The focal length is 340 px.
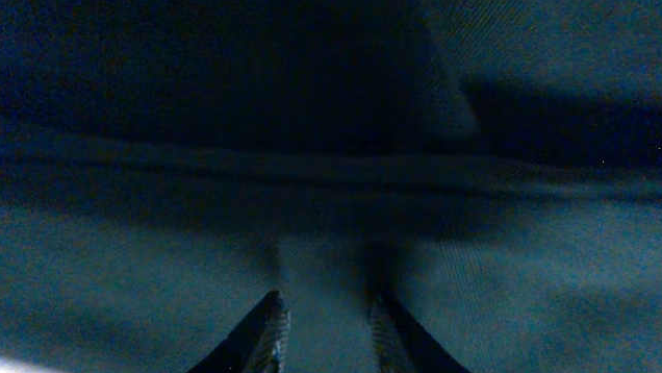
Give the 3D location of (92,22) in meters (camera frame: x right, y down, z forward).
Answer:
(-0.060, -0.041, 0.083)

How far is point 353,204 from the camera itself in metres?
0.090

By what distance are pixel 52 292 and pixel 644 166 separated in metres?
0.180

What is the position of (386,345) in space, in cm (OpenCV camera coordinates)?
(1.4, 3.9, 8.3)

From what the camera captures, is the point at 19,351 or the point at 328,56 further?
the point at 19,351

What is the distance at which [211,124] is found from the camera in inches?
3.46

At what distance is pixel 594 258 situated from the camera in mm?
87

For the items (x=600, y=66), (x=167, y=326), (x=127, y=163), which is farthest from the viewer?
(x=167, y=326)

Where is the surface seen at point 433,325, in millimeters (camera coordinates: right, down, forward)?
(31, 41, 101)

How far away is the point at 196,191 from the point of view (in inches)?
3.74

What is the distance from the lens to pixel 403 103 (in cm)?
8.0

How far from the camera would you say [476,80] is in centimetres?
7.6

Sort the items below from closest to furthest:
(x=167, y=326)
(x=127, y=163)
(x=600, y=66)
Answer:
(x=600, y=66) → (x=127, y=163) → (x=167, y=326)

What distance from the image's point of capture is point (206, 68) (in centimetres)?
8.3

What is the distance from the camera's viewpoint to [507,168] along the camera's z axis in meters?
0.081

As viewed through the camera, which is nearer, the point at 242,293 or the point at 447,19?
the point at 447,19

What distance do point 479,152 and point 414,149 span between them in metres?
0.015

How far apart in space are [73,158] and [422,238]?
0.102m

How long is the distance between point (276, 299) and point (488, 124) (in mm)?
69

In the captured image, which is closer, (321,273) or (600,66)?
(600,66)

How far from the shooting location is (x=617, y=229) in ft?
0.273

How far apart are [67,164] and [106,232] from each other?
23mm
